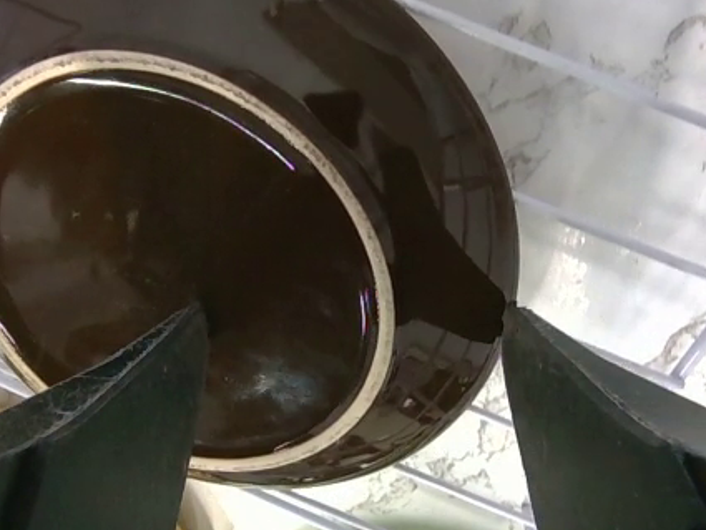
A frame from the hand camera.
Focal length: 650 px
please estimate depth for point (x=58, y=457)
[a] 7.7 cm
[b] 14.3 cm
a
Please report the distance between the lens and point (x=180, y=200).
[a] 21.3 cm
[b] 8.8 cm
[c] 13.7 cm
c
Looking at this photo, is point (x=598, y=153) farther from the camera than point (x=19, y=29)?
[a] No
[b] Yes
b
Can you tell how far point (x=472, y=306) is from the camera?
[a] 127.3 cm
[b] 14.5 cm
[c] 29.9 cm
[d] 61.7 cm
b
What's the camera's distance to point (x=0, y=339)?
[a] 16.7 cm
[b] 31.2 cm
a
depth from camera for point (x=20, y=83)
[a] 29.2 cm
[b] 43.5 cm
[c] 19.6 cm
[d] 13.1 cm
d
